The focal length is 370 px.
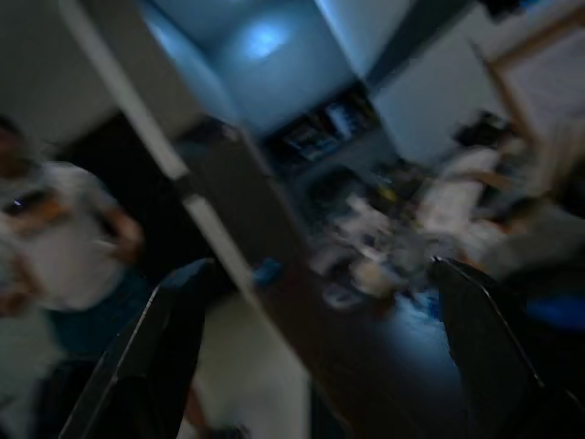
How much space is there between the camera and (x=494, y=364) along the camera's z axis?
0.08 metres

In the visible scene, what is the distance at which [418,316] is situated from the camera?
1.590ft

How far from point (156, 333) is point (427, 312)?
0.46 m

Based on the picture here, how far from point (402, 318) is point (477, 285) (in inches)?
17.53

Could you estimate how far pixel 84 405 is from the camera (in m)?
0.06

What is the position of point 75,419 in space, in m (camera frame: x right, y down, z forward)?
(-0.037, 0.034, 0.062)

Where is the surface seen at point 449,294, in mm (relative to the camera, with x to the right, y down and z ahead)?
(41, 21, 98)

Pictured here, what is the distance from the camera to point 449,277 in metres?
0.10

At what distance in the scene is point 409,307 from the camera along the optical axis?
0.52 meters

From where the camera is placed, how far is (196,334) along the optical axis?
0.301 feet

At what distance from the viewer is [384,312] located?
0.54 meters

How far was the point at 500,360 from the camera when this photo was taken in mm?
76

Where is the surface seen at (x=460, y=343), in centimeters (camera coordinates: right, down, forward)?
(4.2, 3.2, 9.3)

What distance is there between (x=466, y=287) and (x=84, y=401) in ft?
0.27

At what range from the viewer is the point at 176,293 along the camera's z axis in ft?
0.27

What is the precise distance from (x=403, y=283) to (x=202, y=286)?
536mm
